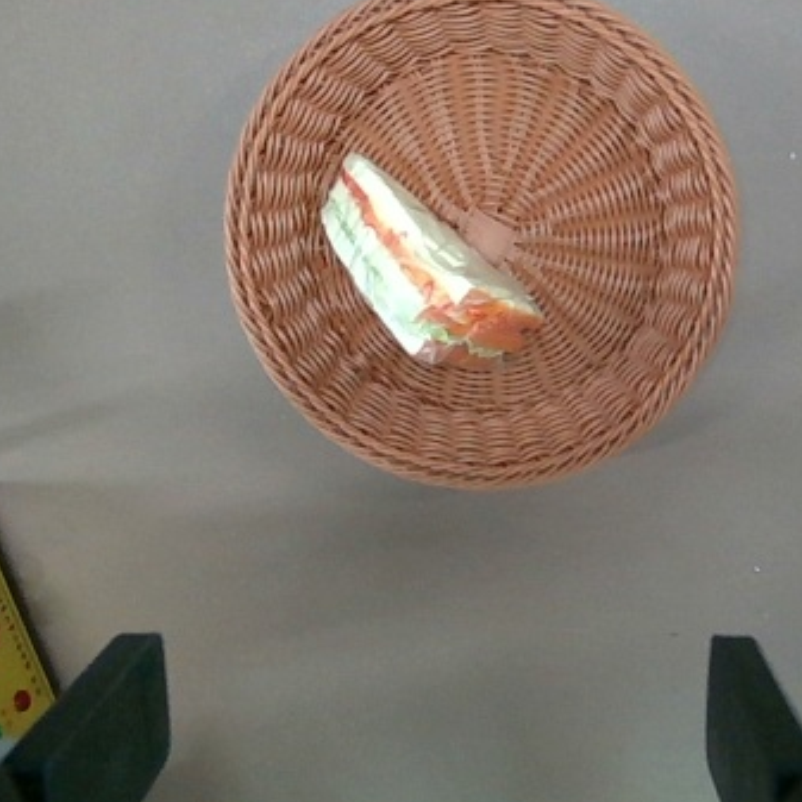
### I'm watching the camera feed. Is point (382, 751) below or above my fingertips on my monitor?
below

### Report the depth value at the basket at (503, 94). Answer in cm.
55.1 cm

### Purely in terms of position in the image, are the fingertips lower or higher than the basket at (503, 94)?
lower

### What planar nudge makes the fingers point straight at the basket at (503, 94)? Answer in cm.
right 0.8 cm and up 14.1 cm

